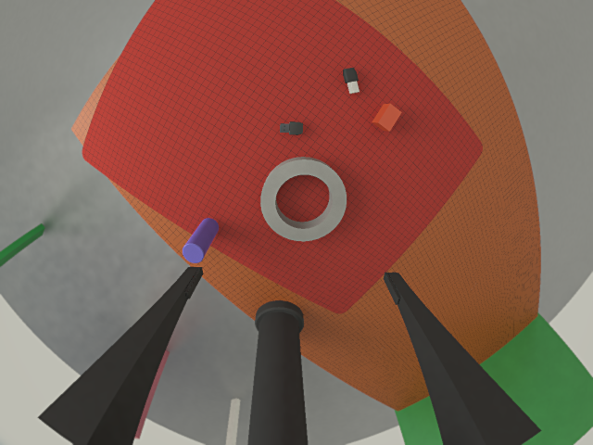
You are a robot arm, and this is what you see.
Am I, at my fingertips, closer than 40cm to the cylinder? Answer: Yes
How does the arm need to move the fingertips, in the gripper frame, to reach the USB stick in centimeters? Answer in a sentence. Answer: The hand-frame displacement from the fingertips to the USB stick is 0.5cm left, 7.3cm up and 20.9cm forward.
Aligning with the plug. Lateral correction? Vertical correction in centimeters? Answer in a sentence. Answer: For a straight-on approach to the plug, shift the end effector 7.1cm right and 13.9cm up.
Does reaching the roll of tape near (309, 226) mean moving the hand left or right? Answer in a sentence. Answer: For alignment with the roll of tape, the direction of travel is right.
